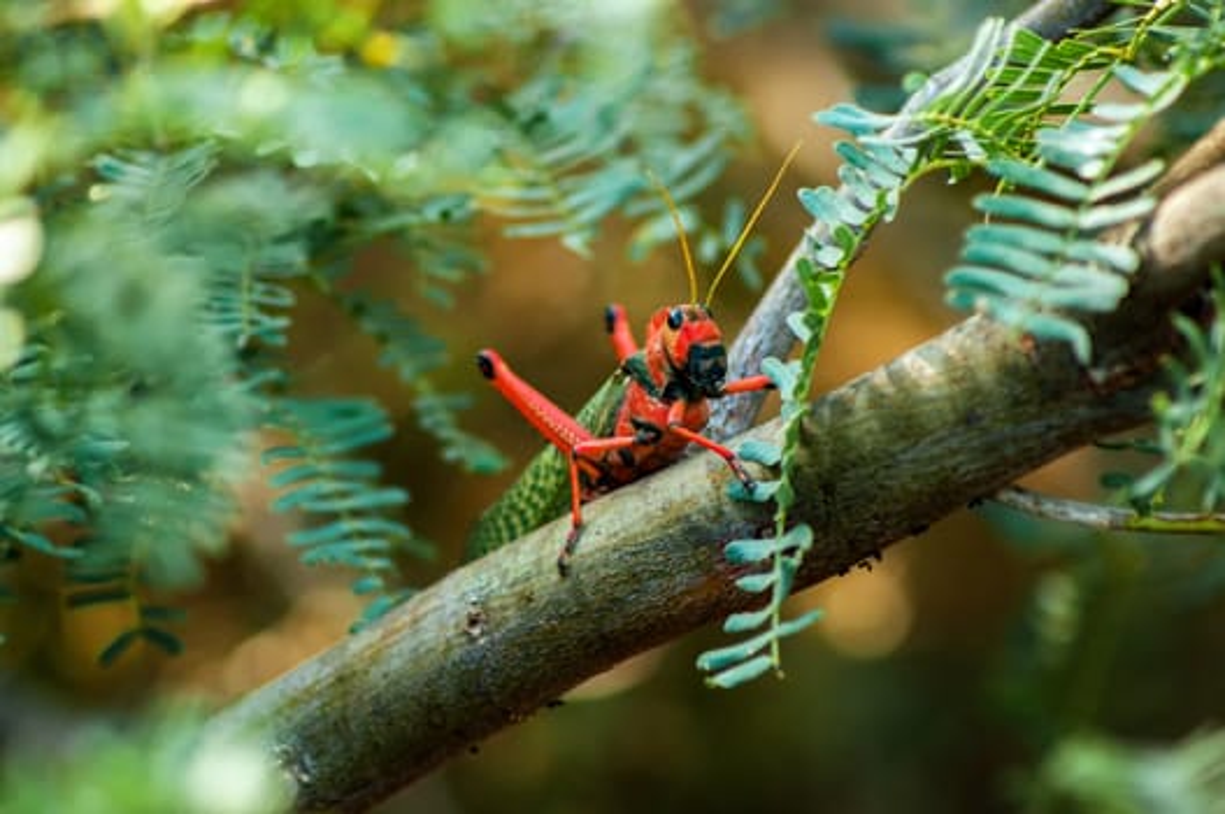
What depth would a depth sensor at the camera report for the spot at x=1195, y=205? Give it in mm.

198 mm

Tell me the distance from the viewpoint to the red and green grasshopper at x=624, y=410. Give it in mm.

267 mm

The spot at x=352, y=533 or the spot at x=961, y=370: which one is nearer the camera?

the spot at x=961, y=370

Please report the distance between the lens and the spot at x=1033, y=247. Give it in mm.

198 mm

